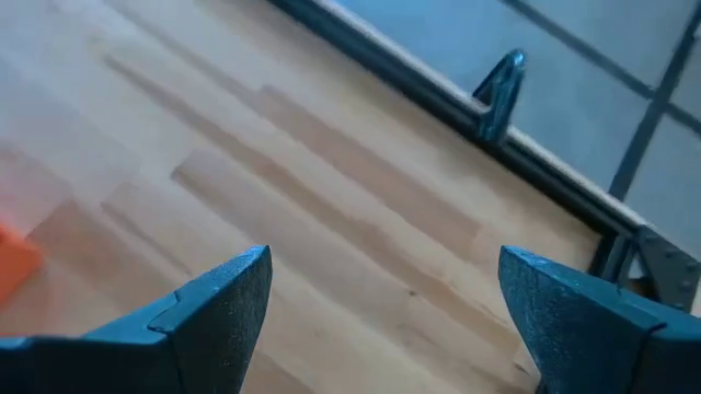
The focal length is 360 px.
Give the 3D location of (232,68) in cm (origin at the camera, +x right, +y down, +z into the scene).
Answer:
(-10.8, -11.5, 31.2)

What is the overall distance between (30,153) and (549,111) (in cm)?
150.0

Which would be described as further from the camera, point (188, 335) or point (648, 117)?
point (648, 117)

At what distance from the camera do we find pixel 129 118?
0.29 metres

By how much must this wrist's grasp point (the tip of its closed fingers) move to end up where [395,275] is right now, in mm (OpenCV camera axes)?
(22, 43, 175)

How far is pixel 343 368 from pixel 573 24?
1786mm

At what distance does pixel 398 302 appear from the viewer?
0.28 m

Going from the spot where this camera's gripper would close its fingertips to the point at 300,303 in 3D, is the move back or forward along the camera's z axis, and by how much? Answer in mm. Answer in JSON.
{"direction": "forward", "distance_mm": 158}

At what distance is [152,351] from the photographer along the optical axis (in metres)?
0.05

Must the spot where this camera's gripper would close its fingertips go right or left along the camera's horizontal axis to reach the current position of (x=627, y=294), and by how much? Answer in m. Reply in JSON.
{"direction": "right", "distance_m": 0.046}

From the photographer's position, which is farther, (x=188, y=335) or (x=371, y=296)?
(x=371, y=296)

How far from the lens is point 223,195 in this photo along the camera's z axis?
0.28 meters

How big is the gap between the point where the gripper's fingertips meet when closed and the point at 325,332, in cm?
17.8

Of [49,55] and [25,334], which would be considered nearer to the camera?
[25,334]

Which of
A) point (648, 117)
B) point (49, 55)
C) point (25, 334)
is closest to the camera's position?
point (25, 334)

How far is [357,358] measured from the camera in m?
0.26

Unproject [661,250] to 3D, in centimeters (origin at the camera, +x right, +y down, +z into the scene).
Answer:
(26.3, 4.4, 30.3)

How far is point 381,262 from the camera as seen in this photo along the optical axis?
28.6 centimetres

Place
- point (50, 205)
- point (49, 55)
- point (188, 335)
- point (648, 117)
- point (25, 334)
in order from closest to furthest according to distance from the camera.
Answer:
point (188, 335) → point (25, 334) → point (50, 205) → point (49, 55) → point (648, 117)

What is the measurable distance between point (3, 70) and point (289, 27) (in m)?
0.23

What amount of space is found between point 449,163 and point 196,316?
282 mm

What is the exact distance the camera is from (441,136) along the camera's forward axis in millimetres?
325

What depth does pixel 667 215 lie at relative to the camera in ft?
4.27

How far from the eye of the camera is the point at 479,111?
316 millimetres

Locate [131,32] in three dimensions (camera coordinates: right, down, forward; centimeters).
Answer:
(-19.5, -14.5, 30.7)

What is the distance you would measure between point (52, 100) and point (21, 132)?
33mm

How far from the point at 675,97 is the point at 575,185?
5.537ft
